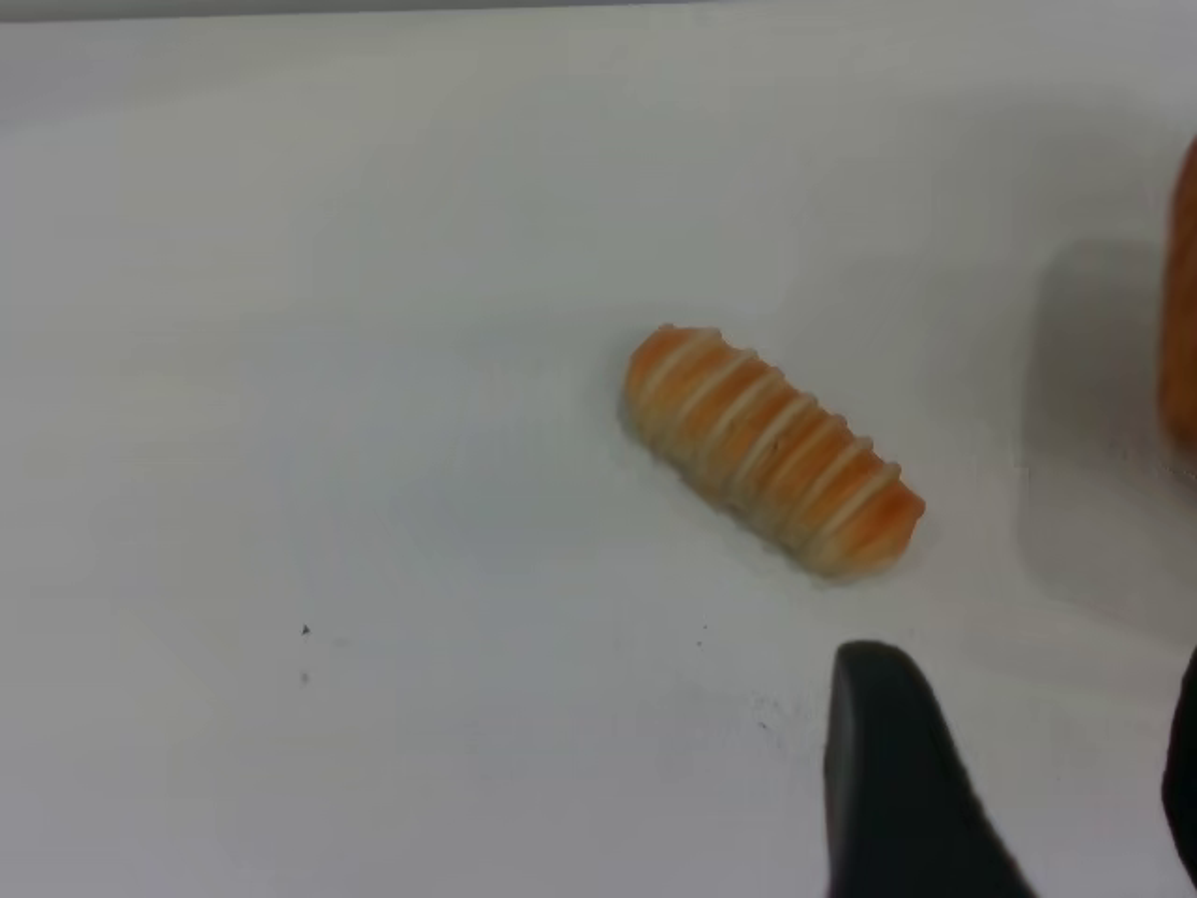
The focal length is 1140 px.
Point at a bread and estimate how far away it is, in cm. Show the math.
Position in the image: (750, 440)
Edges: (635, 354), (902, 553)
Size in pixels = sqrt((902 - 635)**2 + (553 - 354)**2) = 333 px
Physical size ~ 14.6 cm
Distance = focal length * physical size / size in pixels = 1140 * 14.6 / 333 = 50.0 cm
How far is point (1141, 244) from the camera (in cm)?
60.2
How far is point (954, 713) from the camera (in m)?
0.483
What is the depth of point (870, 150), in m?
0.620
